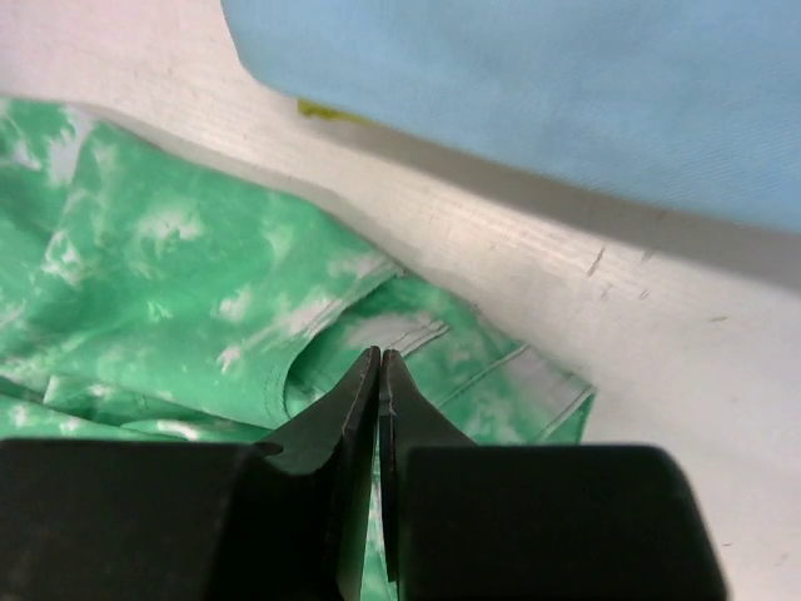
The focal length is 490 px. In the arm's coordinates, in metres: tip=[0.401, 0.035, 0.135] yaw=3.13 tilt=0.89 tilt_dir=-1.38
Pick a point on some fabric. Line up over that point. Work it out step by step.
Fabric: pixel (184, 301)
Where the gripper would land: (427, 341)
Gap right in the picture ≈ -0.149 m
Gap up in the picture ≈ 0.016 m
Picture right, in the arm's axes = (cos(yaw), sin(yaw)) = (cos(3.13), sin(3.13)) = (-1.000, 0.012)
Picture up, in the arm's axes = (-sin(yaw), cos(yaw)) = (-0.012, -1.000)
Move = gap right × picture right + gap up × picture up = -0.149 × (-1.000, 0.012) + 0.016 × (-0.012, -1.000) = (0.149, -0.018) m
Goal = tip + move = (0.401, 0.035) + (0.149, -0.018) = (0.550, 0.017) m
Distance to move = √(0.149² + (-0.018)²) = 0.150 m
Lined up before moving (within 0.02 m)? 0.150 ≥ 0.02, so no
